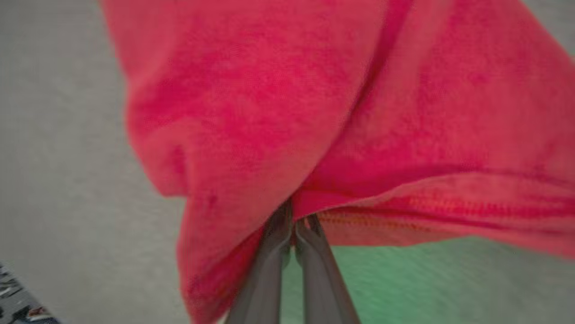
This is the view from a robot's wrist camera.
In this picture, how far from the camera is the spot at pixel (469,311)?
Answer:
It's roughly 98 millimeters from the lens.
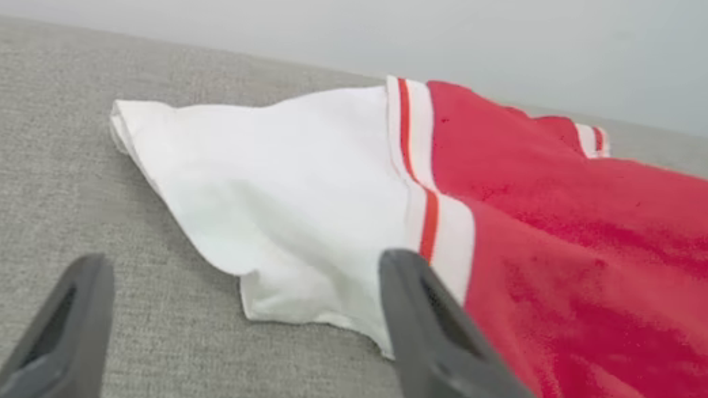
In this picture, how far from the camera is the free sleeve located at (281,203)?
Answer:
It's roughly 191 millimeters from the lens.
